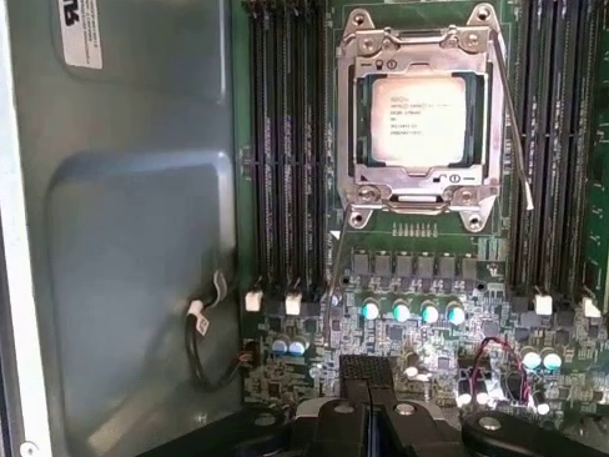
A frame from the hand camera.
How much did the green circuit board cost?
The photo can't tell how much the circuit board cost.
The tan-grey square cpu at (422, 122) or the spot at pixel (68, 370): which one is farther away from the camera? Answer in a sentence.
For the tan-grey square cpu at (422, 122) versus the spot at pixel (68, 370), the deeper object is the tan-grey square cpu at (422, 122).
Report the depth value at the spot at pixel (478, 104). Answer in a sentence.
The z-distance from the camera to the spot at pixel (478, 104) is 21.7 centimetres.
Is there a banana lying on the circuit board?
No, there is no banana on the circuit board.
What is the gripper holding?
Nothing that can be seen
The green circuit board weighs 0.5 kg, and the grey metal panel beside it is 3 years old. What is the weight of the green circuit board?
0.5 kg
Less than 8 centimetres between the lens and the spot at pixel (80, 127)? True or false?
false
